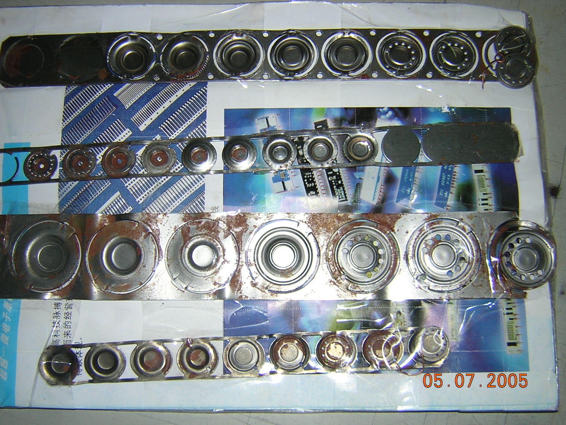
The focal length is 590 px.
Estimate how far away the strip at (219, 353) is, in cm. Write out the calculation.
Edges: (38, 361), (448, 348)
Physical size ≈ 20.1 cm
Apparent size = √((448 − 38)² + (361 − 348)²) = 410 px
Depth = focal length × physical size / apparent size = 590 × 20.1 / 410 = 28.9 cm
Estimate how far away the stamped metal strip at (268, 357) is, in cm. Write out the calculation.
Edges: (39, 369), (449, 349)
Physical size ≈ 20.1 cm
Apparent size = √((449 − 39)² + (369 − 349)²) = 410 px
Depth = focal length × physical size / apparent size = 590 × 20.1 / 410 = 28.9 cm
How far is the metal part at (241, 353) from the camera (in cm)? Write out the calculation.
Edges: (37, 363), (448, 351)
Physical size ≈ 20.1 cm
Apparent size = √((448 − 37)² + (363 − 351)²) = 411 px
Depth = focal length × physical size / apparent size = 590 × 20.1 / 411 = 28.9 cm
